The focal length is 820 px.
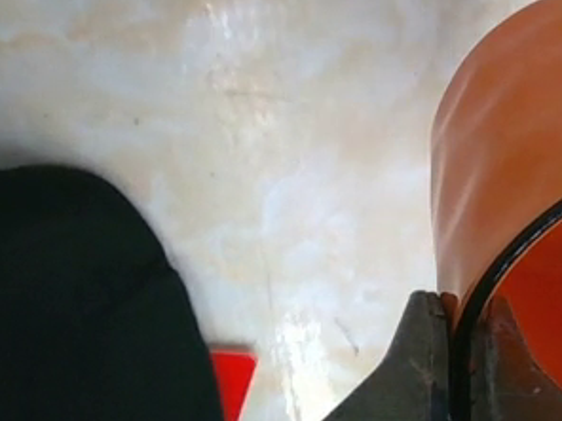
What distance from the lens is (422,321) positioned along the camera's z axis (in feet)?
0.406

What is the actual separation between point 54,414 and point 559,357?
18.3cm

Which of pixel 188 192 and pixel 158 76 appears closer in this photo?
pixel 158 76

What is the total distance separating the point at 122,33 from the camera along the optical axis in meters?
0.252

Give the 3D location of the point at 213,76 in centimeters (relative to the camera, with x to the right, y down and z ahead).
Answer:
(-1.9, -4.1, 26.1)

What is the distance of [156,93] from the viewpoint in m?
0.262

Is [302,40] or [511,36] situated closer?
[511,36]

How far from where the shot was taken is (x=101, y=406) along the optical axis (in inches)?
11.85

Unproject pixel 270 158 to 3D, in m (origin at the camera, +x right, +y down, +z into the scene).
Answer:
(-0.002, -0.017, 0.277)

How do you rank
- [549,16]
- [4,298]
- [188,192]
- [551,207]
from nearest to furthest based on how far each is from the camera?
[551,207] < [549,16] < [4,298] < [188,192]

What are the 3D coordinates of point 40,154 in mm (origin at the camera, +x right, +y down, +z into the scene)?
(-70, -17, 267)

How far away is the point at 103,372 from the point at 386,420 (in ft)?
0.720

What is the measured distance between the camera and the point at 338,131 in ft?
0.901

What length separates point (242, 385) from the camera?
32.0 centimetres

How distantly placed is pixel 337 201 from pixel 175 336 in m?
0.072

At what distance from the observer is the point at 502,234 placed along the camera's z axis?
0.116m

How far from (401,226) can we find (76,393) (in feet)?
0.401

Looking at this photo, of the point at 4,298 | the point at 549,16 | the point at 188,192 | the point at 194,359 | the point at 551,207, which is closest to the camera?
the point at 551,207

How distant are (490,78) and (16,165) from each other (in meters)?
0.158

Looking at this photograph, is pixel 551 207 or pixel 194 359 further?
pixel 194 359

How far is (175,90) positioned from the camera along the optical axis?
262 mm

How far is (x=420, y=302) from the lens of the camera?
0.136 meters
